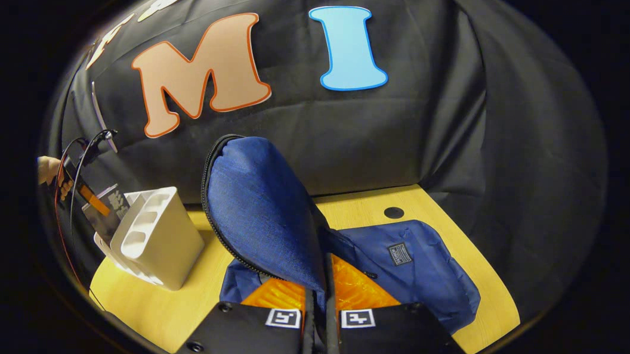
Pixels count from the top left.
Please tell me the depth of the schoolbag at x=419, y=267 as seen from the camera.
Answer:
25.3 cm
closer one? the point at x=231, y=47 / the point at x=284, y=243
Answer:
the point at x=284, y=243
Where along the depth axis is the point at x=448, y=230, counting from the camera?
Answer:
35.5 cm
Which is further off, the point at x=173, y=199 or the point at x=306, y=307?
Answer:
the point at x=173, y=199
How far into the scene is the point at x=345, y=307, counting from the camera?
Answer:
7.3 cm
